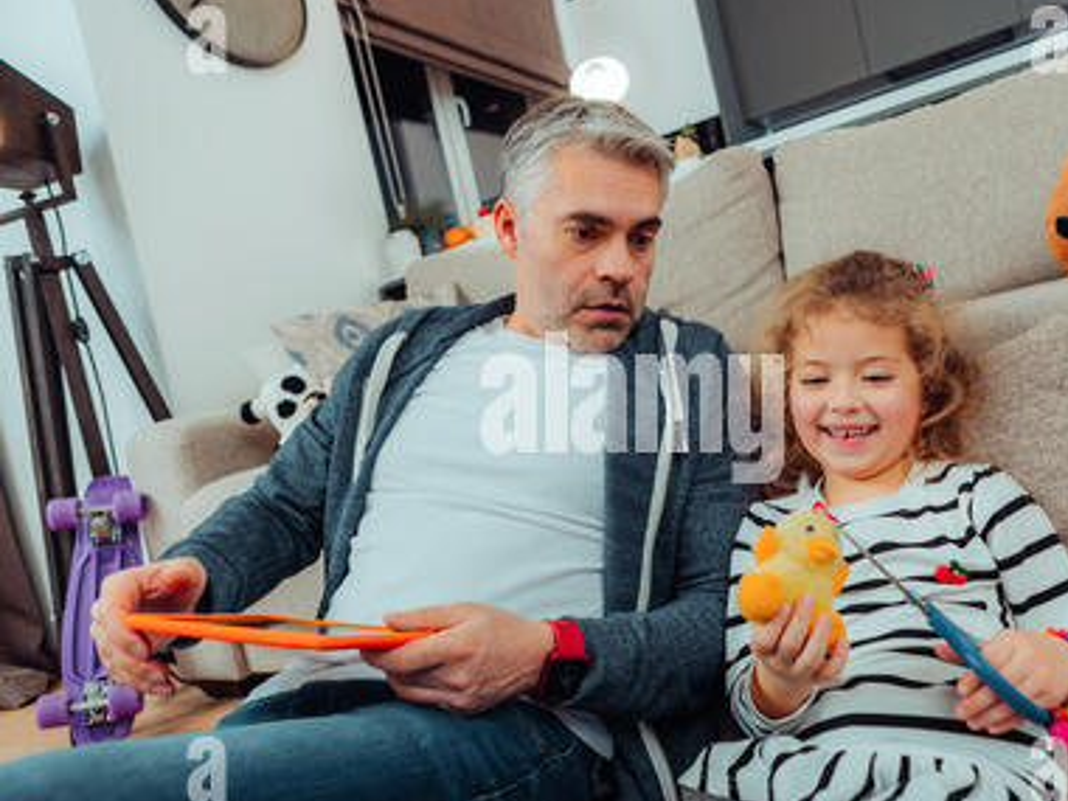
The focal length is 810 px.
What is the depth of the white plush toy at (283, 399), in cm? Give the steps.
Edges: (303, 367), (249, 425)
Actual span ≈ 14.6 cm
Span in the image = √((303 − 249)² + (425 − 367)²) = 79 px
Depth = focal length × actual span / span in the image = 810 × 14.6 / 79 = 149.7 cm
